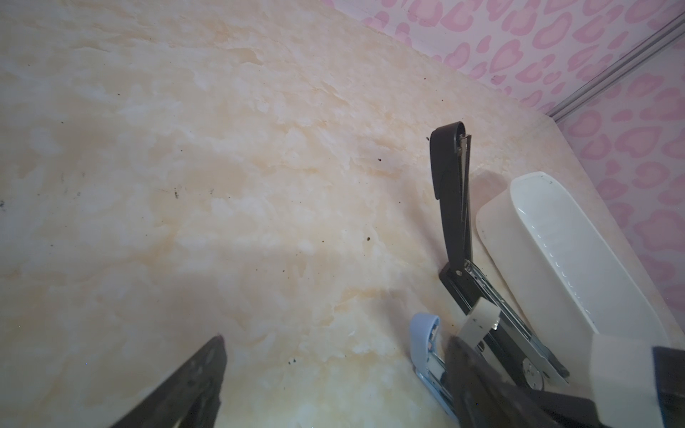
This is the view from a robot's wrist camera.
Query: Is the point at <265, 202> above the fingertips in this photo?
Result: Yes.
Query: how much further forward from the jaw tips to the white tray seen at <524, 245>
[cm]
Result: For the fingertips to be even with the white tray seen at <524, 245>, the arm must advance 16.5 centimetres.
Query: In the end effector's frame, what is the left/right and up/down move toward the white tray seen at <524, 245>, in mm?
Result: Aligning the claw with the white tray seen at <524, 245> in the gripper frame takes 222 millimetres to the right and 66 millimetres down.
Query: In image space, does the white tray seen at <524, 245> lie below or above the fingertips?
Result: The white tray seen at <524, 245> appears above the fingertips in the photo.
